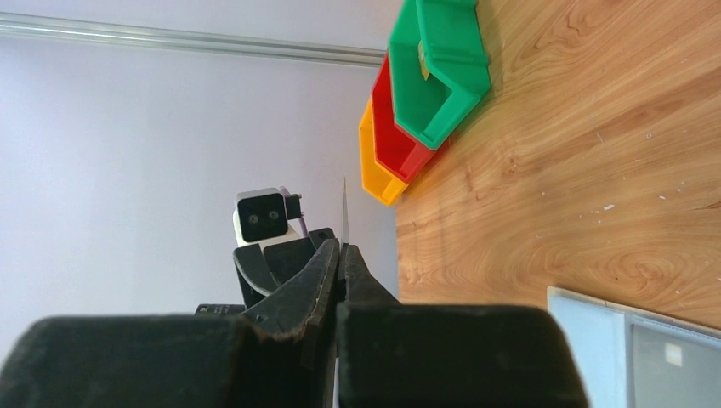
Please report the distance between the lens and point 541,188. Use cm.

32.8

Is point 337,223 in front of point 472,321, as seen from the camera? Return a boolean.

False

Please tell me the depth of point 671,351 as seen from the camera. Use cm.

20.6

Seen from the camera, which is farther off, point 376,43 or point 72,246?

point 376,43

